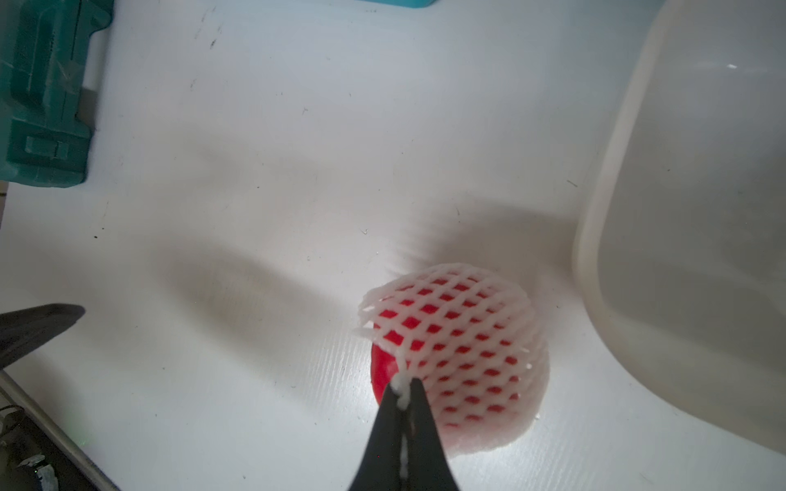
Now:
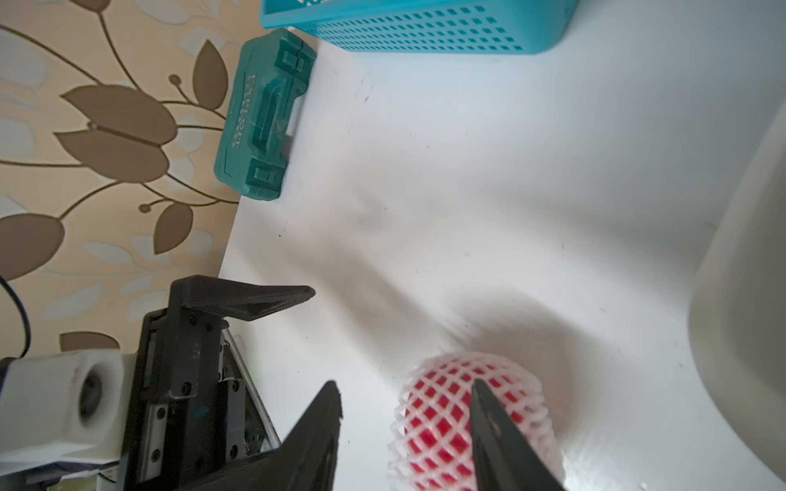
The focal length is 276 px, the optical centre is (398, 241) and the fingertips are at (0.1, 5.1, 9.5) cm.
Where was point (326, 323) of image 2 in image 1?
[188, 342]
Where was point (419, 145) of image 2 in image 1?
[291, 105]
